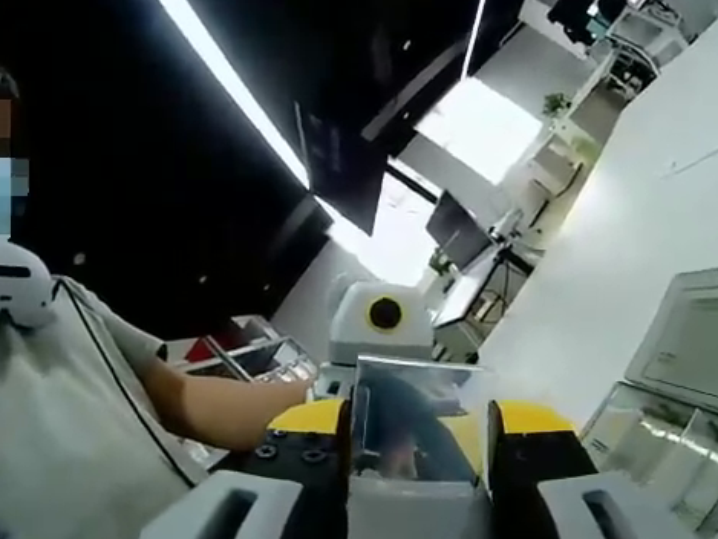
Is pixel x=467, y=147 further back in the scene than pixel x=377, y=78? yes
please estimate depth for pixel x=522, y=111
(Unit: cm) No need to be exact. Maybe 420 cm.
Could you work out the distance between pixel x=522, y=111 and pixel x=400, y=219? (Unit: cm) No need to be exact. That's roughly 269 cm.
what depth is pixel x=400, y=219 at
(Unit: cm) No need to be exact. Approximately 446 cm.
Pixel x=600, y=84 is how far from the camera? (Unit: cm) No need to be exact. It's 267 cm away.
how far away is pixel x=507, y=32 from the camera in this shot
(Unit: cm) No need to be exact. Close to 414 cm.
